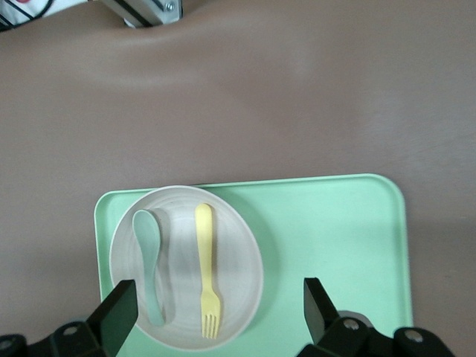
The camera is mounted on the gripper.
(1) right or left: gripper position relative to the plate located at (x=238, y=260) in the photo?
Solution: left
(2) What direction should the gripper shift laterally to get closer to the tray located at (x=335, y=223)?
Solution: right
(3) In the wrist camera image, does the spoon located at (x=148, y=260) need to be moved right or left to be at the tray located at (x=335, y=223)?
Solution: right
